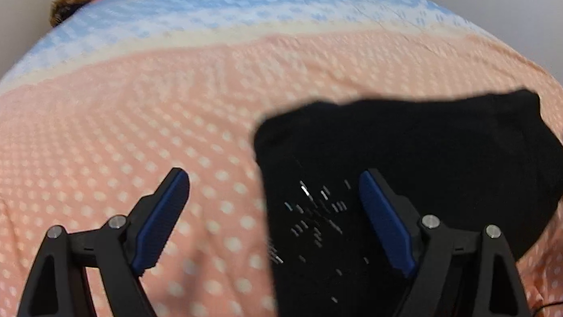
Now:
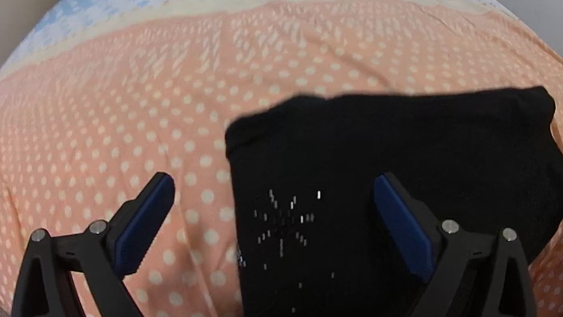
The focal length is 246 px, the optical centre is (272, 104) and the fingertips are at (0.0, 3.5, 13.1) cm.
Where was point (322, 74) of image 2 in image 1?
[325, 95]
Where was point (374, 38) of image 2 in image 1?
[367, 64]
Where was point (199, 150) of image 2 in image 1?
[215, 165]
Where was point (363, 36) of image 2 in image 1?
[358, 63]
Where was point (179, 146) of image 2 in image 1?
[193, 162]
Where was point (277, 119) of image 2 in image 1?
[301, 119]
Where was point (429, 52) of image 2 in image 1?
[417, 72]
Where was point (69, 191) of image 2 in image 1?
[75, 205]
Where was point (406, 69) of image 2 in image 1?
[399, 88]
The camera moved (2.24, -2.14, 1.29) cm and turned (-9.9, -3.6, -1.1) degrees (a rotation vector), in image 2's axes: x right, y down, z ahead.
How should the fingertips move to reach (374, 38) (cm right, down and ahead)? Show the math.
Match in image 1: (367, 64)
Lens distortion: too large to triangulate
Depth ≈ 26.3 cm
Right of the camera ≈ 11.9 cm
Down from the camera ≈ -7.8 cm
From the fingertips = (right, down, depth) − fingertips = (11.9, -7.8, 26.3) − (0.0, 3.5, 13.1) = (11.9, -11.3, 13.2) cm
If I closed now, would that point be between the fingertips? no
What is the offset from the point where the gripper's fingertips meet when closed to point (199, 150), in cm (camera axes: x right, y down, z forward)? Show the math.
Match in image 1: (215, 165)
Lens distortion: small
Corrected for the turn = (215, 165) rotated by (9.9, 3.6, 1.1) degrees = (232, 120)
Disparity in x = 232 − 199 = 33 px
Pixels from centre = 232 − 272 = -40 px
Depth = (focal length × move right − pixels from centre × move ahead) / disparity = (246 × 2.24 − (-40) × 1.29) / 33 = (551.04 − (-51.6)) / 33 = 602.64 / 33 = 18.3 cm
Right of the camera ≈ -5.7 cm
Down from the camera ≈ 3.6 cm
From the fingertips = (right, down, depth) − fingertips = (-5.7, 3.6, 18.3) − (0.0, 3.5, 13.1) = (-5.7, 0.1, 5.2) cm
If I closed now, would that point be between the fingertips? no
